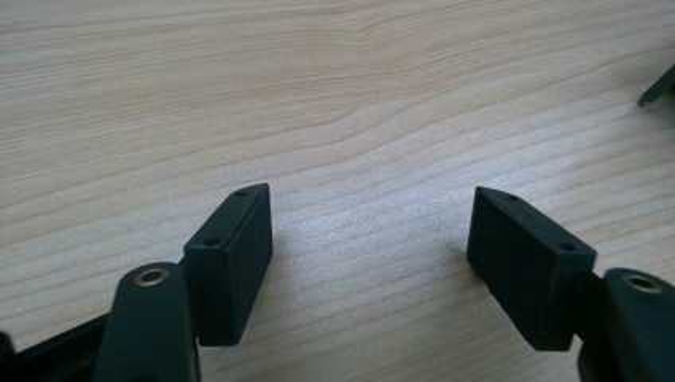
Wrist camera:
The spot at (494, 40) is 0.0 inches above the tabletop.
